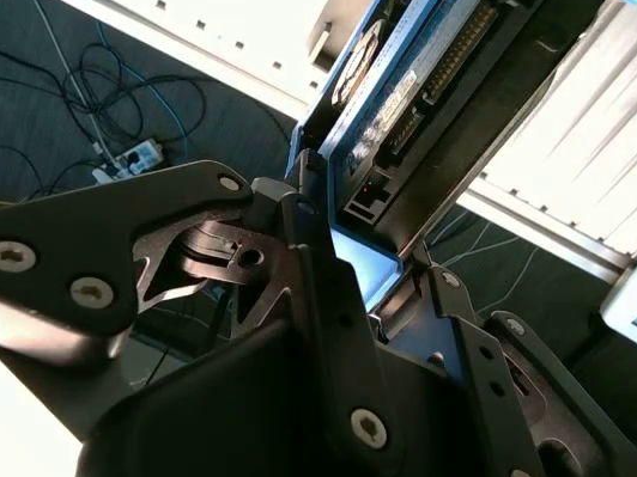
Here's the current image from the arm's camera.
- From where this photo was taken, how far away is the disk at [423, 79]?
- Approx. 0.126 metres.
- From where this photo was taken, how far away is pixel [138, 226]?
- Approx. 0.084 metres.
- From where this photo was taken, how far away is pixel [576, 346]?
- Approx. 1.772 metres.
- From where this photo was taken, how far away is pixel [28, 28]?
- Approx. 1.206 metres.
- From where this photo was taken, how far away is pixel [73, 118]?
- Approx. 1.335 metres.
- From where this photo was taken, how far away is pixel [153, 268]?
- Approx. 0.097 metres.
